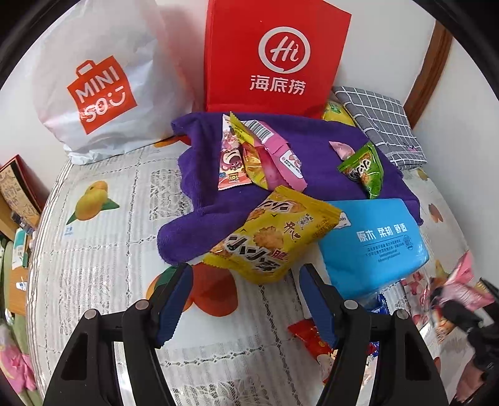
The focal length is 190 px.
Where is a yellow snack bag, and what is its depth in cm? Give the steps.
Location: (290, 220)
Edges: (250, 213), (294, 260)
Span in pixels = sqrt((294 - 250)^2 + (260 - 213)^2) = 64 px
Actual span ≈ 4.4 cm
Depth = focal length * actual span / span in pixels = 190 * 4.4 / 64 = 13.1 cm
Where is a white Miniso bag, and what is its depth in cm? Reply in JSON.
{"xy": [109, 92], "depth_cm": 16.1}
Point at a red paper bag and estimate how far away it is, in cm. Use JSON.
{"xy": [273, 55], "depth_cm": 20.8}
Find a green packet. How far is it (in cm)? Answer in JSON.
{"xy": [362, 166], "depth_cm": 22.9}
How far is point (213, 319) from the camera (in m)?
0.141
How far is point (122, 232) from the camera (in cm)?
17.5
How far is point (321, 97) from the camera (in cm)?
28.4
